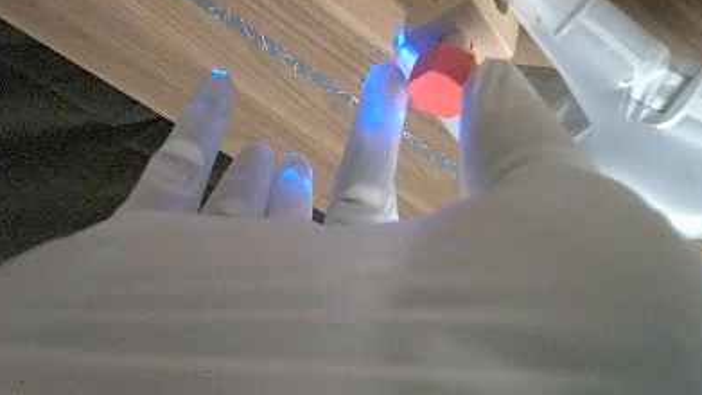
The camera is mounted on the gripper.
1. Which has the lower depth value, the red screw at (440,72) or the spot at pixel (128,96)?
red screw at (440,72)
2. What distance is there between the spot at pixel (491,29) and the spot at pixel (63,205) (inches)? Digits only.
21.1
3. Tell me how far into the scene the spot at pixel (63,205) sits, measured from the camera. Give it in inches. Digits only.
18.8
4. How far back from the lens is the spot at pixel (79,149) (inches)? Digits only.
19.9
